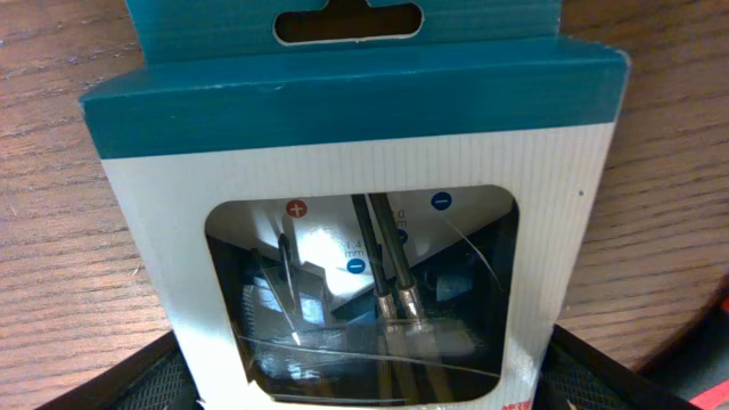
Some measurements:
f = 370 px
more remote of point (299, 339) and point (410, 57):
point (299, 339)
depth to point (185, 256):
62 mm
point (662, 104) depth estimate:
74 mm
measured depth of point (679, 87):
72 mm
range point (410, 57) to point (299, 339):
58 mm
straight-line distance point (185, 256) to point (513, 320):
60 mm
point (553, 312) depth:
68 mm
